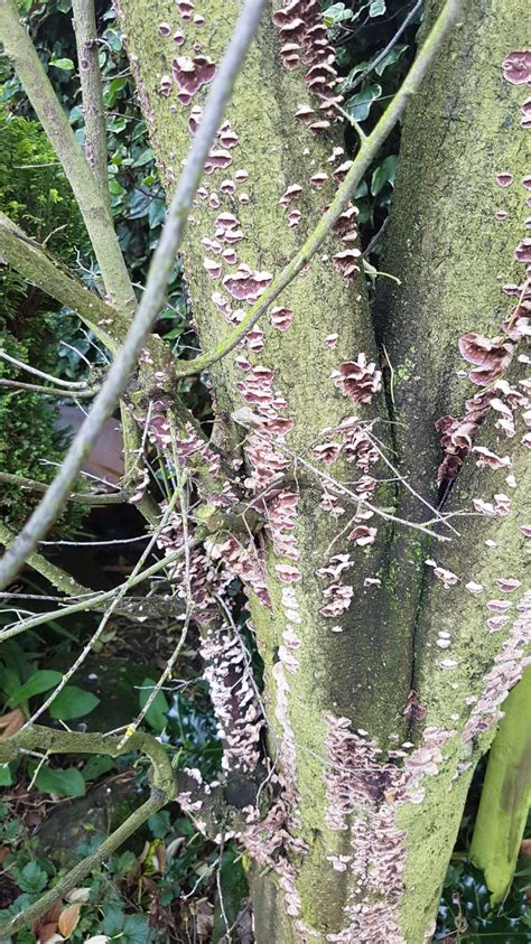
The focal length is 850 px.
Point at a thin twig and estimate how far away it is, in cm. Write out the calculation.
Location: (105, 618)
Endpoints: (22, 728), (175, 495)
Apparent size = sqrt((175 - 22)^2 + (728 - 495)^2) = 279 px
True size: about 25.0 cm
Depth = focal length * true size / apparent size = 850 * 25.0 / 279 = 76.2 cm
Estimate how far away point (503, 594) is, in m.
0.849
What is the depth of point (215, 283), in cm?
79.2
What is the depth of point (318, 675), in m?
0.927
